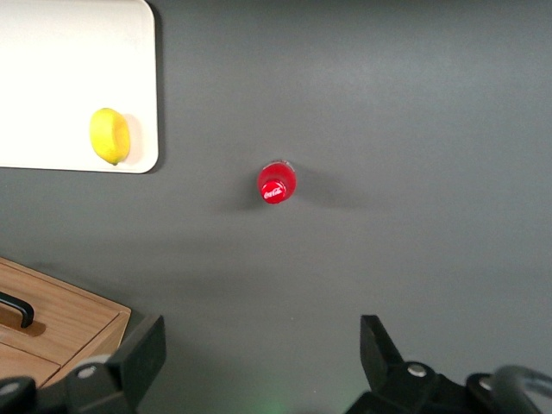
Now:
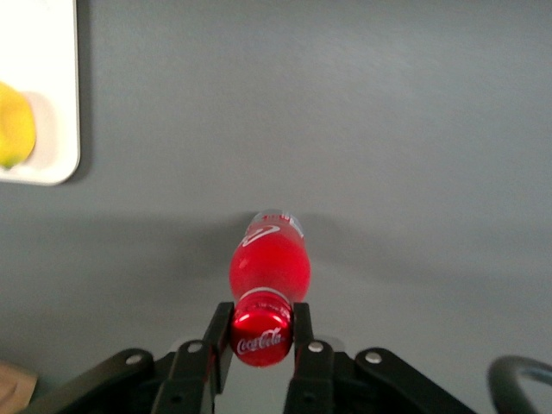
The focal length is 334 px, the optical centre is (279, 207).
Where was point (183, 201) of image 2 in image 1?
[226, 182]
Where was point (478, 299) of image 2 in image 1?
[437, 244]
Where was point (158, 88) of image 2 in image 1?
[207, 107]
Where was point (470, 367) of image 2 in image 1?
[435, 296]
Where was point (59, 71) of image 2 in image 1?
[145, 99]
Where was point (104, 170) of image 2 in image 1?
[174, 163]
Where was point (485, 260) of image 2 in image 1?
[440, 216]
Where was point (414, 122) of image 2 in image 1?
[381, 120]
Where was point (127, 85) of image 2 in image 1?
[187, 106]
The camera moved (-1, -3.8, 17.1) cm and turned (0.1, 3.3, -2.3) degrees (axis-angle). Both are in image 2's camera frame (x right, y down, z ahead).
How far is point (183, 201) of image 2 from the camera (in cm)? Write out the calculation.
Match in image 1: (226, 182)
Lens distortion: small
Without the rotation = (226, 182) rotated by (-0.1, -3.3, 2.3) degrees = (207, 180)
Disparity in x = 207 - 183 = 24 px
Pixels from centre = 207 - 279 = -72 px
Depth = (focal length · move right - pixels from centre · move ahead) / disparity = (334 · (-1) - (-72) · 17.1) / 24 = (-334 - (-1231.2)) / 24 = 897.2 / 24 = 37.4 cm
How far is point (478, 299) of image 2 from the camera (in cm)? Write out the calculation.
Match in image 1: (437, 244)
Lens distortion: small
Without the rotation = (437, 244) rotated by (-0.1, -3.3, 2.3) degrees = (413, 249)
Disparity in x = 413 - 478 = -65 px
Pixels from centre = 413 - 279 = 134 px
Depth = (focal length · move right - pixels from centre · move ahead) / disparity = (334 · (-1) - 134 · 17.1) / (-65) = (-334 - 2291.4) / (-65) = -2625.4 / (-65) = 40.4 cm
